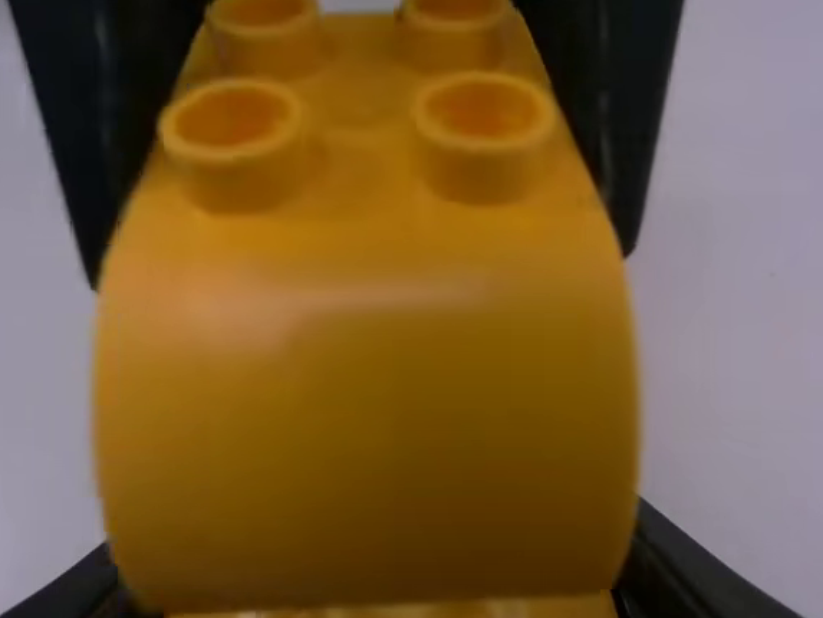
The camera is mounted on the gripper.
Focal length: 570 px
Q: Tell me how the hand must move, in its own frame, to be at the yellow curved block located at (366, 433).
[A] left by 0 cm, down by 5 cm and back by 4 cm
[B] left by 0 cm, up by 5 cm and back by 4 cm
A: B
